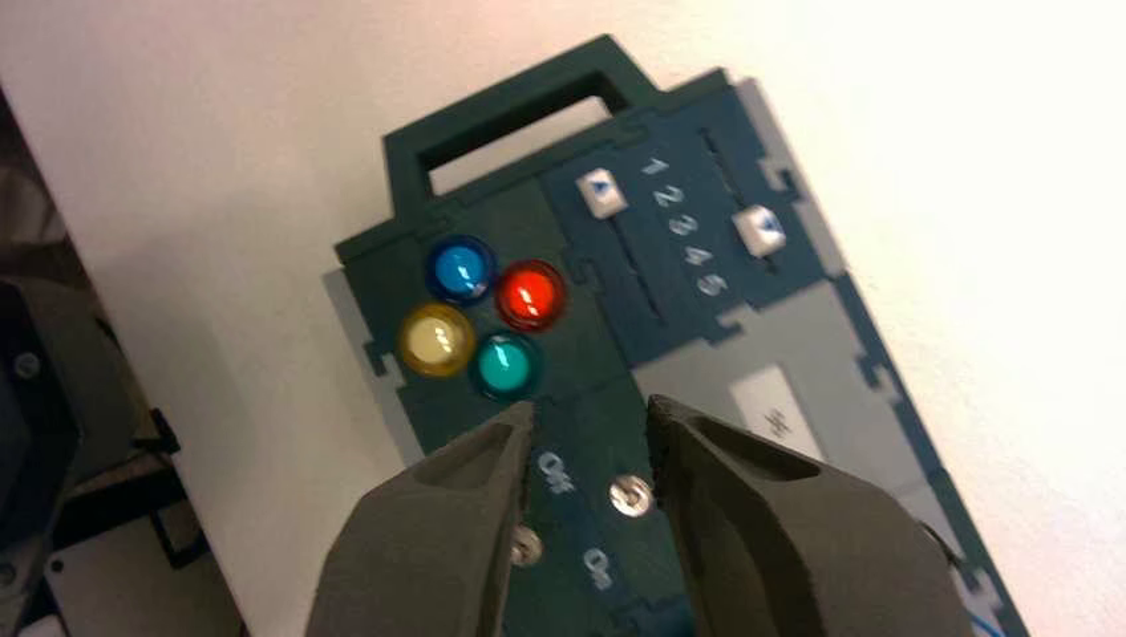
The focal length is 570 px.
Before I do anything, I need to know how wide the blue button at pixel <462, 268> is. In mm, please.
about 31 mm
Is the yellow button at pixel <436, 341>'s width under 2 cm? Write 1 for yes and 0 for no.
0
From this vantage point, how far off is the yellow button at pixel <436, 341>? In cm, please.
about 24.9 cm
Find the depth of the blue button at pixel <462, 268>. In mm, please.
about 250 mm
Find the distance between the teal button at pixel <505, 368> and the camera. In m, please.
about 0.248 m
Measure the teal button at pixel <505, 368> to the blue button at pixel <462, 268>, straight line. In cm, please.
about 4.8 cm
